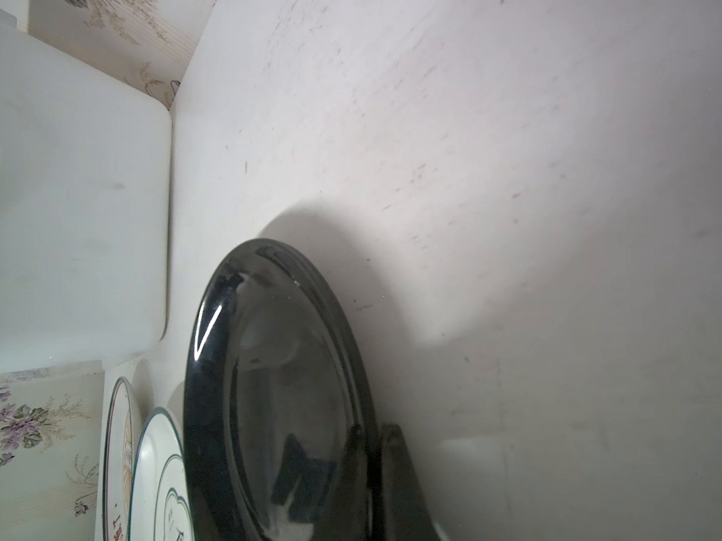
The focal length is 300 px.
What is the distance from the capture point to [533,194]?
72mm

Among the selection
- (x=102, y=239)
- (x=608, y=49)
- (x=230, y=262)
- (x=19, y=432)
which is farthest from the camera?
(x=19, y=432)

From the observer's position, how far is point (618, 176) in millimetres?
60

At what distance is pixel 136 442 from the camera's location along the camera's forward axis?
31.6 centimetres

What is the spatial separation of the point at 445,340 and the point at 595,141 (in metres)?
0.057

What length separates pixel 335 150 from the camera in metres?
0.130

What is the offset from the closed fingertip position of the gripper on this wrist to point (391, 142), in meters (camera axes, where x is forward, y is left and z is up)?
(0.012, -0.009, 0.092)

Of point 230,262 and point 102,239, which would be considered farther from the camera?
point 102,239

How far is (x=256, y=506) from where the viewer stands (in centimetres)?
14.5

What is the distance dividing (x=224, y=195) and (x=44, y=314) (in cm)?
16.0

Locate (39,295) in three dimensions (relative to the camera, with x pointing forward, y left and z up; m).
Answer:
(0.233, 0.238, -0.017)

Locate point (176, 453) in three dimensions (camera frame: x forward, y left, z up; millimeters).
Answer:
(235, 139, -130)

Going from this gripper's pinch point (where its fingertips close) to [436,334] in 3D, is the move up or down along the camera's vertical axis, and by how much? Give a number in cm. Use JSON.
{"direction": "up", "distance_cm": 3.2}

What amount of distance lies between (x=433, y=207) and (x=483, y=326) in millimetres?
36

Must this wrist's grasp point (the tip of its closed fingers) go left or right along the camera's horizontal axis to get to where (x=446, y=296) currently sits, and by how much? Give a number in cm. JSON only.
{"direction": "right", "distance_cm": 2.3}

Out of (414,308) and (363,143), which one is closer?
(414,308)

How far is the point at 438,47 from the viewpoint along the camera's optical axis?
96 millimetres

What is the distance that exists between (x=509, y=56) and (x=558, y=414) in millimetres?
84

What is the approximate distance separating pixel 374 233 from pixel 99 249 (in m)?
0.276

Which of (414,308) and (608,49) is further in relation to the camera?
(414,308)

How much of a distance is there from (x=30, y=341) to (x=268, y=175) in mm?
218

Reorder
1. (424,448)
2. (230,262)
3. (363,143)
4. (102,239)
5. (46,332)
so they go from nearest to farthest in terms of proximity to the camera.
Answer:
(424,448) < (363,143) < (230,262) < (46,332) < (102,239)

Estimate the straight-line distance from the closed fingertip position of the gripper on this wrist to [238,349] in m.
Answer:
0.101

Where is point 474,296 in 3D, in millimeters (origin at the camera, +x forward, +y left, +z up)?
(81, -31, -7)

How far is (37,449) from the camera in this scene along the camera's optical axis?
558 millimetres

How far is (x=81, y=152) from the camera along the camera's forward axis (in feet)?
0.892

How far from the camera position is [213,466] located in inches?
6.47
